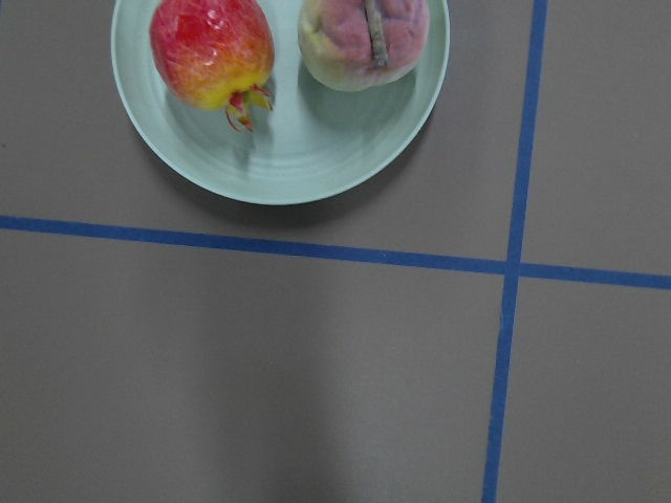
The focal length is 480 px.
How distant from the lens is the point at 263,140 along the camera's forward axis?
350 mm

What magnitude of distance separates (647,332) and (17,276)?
469mm

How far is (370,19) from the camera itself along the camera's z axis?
0.879ft

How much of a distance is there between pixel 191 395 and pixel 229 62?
9.31 inches

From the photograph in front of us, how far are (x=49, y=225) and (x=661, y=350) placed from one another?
46.1 cm

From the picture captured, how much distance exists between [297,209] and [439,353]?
149 millimetres

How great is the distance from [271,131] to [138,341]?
0.604 ft

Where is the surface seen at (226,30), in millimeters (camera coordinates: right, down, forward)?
(-65, -130, 287)

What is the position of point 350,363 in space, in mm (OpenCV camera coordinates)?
(11, 84, 357)

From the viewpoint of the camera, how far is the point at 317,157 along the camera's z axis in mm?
348

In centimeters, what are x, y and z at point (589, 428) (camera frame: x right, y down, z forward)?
(18.6, 13.1, 35.3)

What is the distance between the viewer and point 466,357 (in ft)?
1.164

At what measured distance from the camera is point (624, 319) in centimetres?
35.1

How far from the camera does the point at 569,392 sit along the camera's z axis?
353 millimetres

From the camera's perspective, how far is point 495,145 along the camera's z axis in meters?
0.353

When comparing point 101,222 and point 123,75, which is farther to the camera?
point 101,222

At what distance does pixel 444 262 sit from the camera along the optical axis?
35.5 cm

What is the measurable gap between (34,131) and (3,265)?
10.4cm

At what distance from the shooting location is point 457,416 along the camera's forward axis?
355 millimetres
